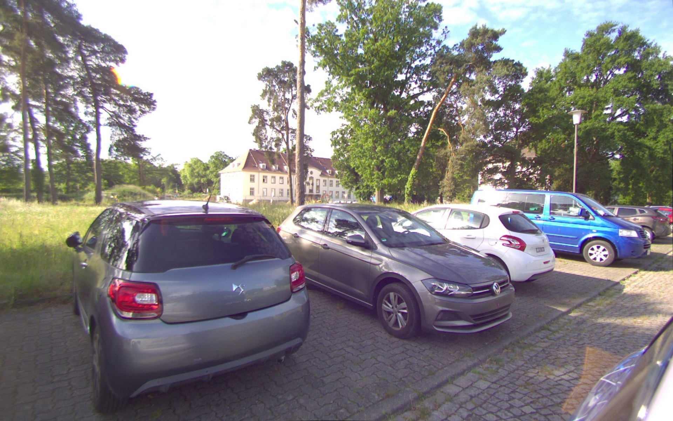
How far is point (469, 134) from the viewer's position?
128 ft

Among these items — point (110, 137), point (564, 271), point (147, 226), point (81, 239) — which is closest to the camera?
point (147, 226)

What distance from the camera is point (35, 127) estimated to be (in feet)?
137

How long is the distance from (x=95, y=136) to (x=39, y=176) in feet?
24.9

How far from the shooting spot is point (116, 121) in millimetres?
40336

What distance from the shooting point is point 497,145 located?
44.5 meters

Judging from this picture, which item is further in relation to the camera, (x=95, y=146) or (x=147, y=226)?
(x=95, y=146)

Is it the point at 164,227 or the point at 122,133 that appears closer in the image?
the point at 164,227

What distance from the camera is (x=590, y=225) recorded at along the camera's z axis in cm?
936

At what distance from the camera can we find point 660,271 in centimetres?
848

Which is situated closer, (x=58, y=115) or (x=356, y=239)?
(x=356, y=239)

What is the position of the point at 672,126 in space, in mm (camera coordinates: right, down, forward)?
(43240, -9751, 44230)

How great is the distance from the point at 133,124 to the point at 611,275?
154ft

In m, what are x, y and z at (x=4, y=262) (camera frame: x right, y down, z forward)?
(-4.91, 0.80, 5.21)

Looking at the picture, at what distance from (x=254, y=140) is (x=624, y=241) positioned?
48289mm

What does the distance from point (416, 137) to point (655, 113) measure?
109 feet

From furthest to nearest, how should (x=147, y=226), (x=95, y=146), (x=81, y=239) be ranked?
1. (x=95, y=146)
2. (x=81, y=239)
3. (x=147, y=226)

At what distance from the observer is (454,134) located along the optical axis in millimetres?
40173

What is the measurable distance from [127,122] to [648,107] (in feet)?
212

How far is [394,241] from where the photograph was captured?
441cm

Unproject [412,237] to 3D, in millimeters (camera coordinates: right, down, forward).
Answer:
(1120, 417, 4823)

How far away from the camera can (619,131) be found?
1738 inches

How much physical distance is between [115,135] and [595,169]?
62226 millimetres
